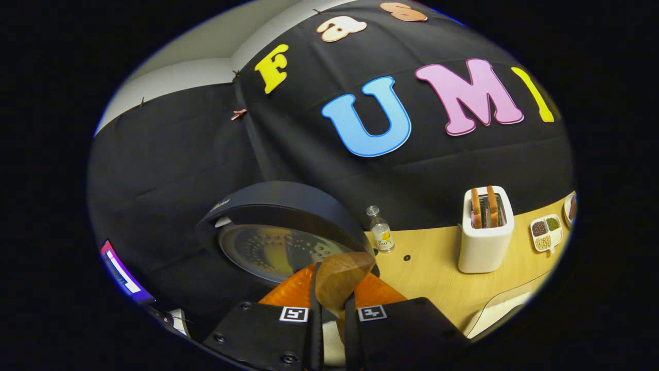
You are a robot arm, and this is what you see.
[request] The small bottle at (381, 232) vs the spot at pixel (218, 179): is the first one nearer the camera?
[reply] yes
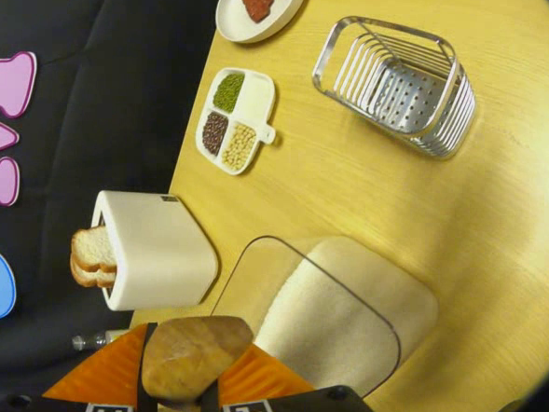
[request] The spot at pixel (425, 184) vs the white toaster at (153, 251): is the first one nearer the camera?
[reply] yes
